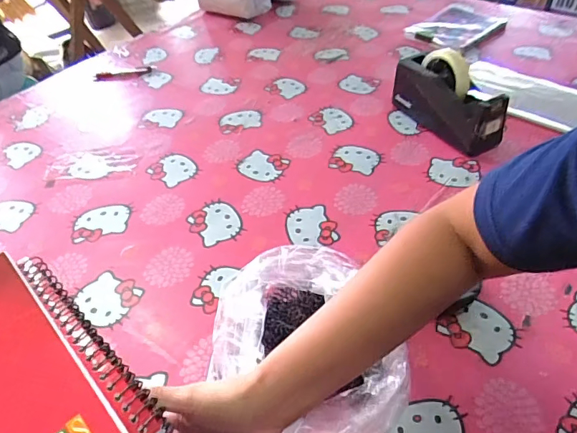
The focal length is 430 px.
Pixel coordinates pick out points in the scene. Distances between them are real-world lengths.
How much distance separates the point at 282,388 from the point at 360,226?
334 millimetres

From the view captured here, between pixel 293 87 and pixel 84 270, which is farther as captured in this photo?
pixel 293 87

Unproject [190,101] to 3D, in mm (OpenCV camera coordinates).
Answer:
(-195, -229, 865)

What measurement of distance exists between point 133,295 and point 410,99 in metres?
0.57

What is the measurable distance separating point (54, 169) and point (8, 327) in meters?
0.62

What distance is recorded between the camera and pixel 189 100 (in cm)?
86.9

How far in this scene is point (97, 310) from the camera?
0.54m

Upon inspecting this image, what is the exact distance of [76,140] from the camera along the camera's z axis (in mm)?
803

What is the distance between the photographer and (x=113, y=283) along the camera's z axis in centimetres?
56.6

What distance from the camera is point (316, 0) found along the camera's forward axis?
4.082 ft

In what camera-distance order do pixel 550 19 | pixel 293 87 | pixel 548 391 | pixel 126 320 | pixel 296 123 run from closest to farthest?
pixel 548 391 → pixel 126 320 → pixel 296 123 → pixel 293 87 → pixel 550 19

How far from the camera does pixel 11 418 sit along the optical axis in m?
0.18

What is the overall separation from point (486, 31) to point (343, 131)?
20.36 inches

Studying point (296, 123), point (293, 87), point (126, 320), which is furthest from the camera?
point (293, 87)

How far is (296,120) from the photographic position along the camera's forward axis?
81.6 centimetres

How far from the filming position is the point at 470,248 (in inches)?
13.89

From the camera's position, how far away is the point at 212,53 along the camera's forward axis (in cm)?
99.9

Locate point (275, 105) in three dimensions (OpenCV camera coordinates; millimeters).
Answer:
(-25, -220, 858)

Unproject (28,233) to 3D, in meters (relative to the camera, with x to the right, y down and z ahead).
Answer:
(-0.383, 0.025, 0.639)

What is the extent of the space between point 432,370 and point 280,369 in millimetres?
217

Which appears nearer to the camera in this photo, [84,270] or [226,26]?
[84,270]

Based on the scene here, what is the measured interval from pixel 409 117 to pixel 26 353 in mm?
725

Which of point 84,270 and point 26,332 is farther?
point 84,270
